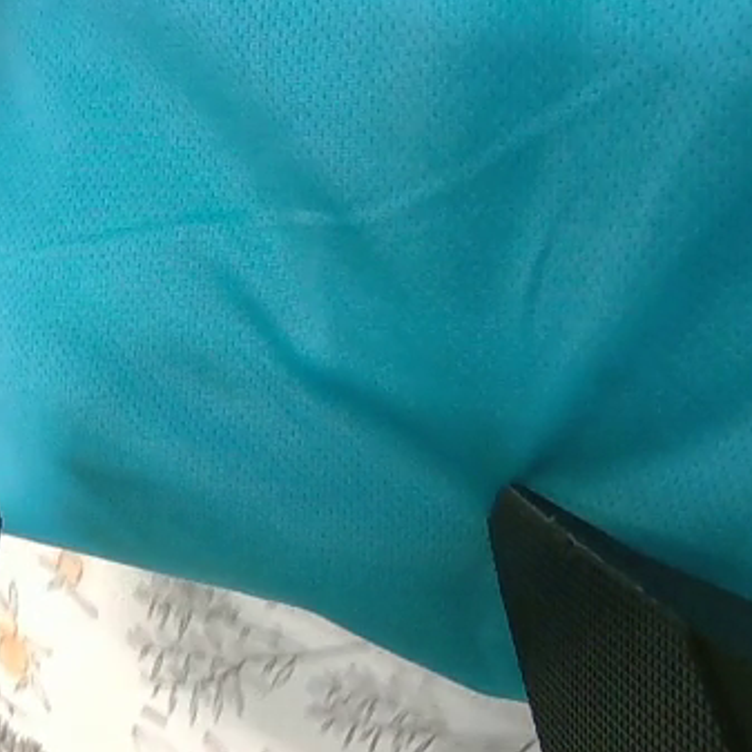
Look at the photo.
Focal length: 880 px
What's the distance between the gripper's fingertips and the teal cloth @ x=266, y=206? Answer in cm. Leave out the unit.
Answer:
5.2
